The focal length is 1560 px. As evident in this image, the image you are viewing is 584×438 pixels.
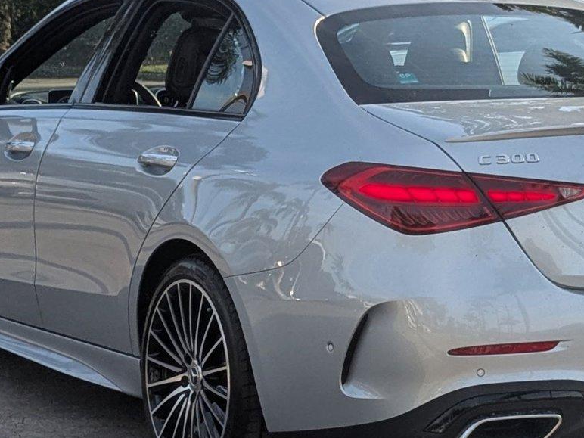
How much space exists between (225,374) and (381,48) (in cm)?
109

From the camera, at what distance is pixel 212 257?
458 centimetres

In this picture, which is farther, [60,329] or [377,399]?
[60,329]

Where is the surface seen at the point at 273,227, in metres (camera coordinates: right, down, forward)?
(-0.05, 0.02, 4.36)

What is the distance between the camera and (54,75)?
20.4 feet

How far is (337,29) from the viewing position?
4.80 meters

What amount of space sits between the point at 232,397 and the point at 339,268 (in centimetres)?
62

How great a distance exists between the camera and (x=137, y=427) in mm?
5767

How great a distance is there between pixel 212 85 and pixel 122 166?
0.40m

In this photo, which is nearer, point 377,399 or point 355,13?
point 377,399

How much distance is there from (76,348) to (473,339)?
204 cm

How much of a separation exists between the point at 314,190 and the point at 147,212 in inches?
34.4

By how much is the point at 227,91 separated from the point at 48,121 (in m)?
1.07

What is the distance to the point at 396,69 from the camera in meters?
4.63

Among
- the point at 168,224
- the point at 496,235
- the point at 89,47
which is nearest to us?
the point at 496,235

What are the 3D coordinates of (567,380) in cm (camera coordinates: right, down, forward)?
(71, 42, 401)

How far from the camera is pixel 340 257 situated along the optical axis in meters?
4.13

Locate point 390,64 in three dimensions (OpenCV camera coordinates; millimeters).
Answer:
(295, -462, 4650)

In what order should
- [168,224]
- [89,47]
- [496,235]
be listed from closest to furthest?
[496,235] → [168,224] → [89,47]

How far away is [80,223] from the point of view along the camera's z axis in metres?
5.38

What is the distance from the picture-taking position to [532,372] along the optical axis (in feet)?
13.1

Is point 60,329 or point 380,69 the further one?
point 60,329

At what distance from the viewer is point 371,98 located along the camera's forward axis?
14.6ft
